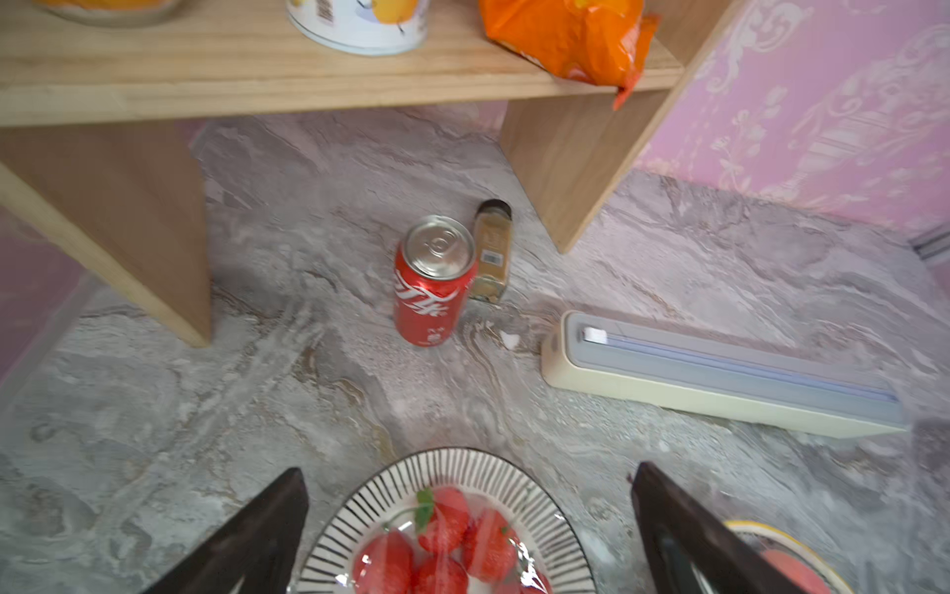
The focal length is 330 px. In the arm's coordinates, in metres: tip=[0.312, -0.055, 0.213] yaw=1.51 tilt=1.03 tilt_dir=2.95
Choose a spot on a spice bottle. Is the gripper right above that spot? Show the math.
Spice bottle: at (492, 251)
Spot straight below the gripper: (420, 496)
Error right in the picture ≈ 0.057 m
Error up in the picture ≈ 0.206 m
Picture right, in the arm's axes = (cos(yaw), sin(yaw)) = (cos(1.51), sin(1.51)) = (0.061, 0.998)
Picture up, in the arm's axes = (-sin(yaw), cos(yaw)) = (-0.998, 0.061)
Move = error right · picture right + error up · picture up = 0.057 · (0.061, 0.998) + 0.206 · (-0.998, 0.061) = (-0.202, 0.069) m
New position = tip + move = (0.312, -0.055) + (-0.202, 0.069) = (0.110, 0.014) m
Length of the move = √((-0.202)² + 0.069²) = 0.213 m
Lined up (within 0.02 m)? 0.213 ≥ 0.02, so no
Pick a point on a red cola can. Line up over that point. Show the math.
Red cola can: at (434, 279)
Spot straight below the gripper: (420, 496)
Error right in the picture ≈ -0.006 m (measured in the arm's xy plane; from this camera angle, the point appears right of the landing spot)
Error up in the picture ≈ 0.123 m
Picture right, in the arm's axes = (cos(yaw), sin(yaw)) = (cos(1.51), sin(1.51)) = (0.061, 0.998)
Picture up, in the arm's axes = (-sin(yaw), cos(yaw)) = (-0.998, 0.061)
Move = error right · picture right + error up · picture up = -0.006 · (0.061, 0.998) + 0.123 · (-0.998, 0.061) = (-0.123, 0.002) m
New position = tip + move = (0.312, -0.055) + (-0.123, 0.002) = (0.189, -0.053) m
Length of the move = √((-0.123)² + 0.002²) = 0.123 m
Lined up before the move (within 0.02 m)? 0.123 ≥ 0.02, so no
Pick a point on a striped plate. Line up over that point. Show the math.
Striped plate: at (462, 463)
Spot straight below the gripper: (420, 496)
Error right in the picture ≈ 0.030 m
Error up in the picture ≈ 0.021 m
Picture right, in the arm's axes = (cos(yaw), sin(yaw)) = (cos(1.51), sin(1.51)) = (0.061, 0.998)
Picture up, in the arm's axes = (-sin(yaw), cos(yaw)) = (-0.998, 0.061)
Move = error right · picture right + error up · picture up = 0.030 · (0.061, 0.998) + 0.021 · (-0.998, 0.061) = (-0.019, 0.031) m
New position = tip + move = (0.312, -0.055) + (-0.019, 0.031) = (0.293, -0.024) m
Length of the move = √((-0.019)² + 0.031²) = 0.036 m
Lined up before the move (within 0.02 m)? 0.036 ≥ 0.02, so no
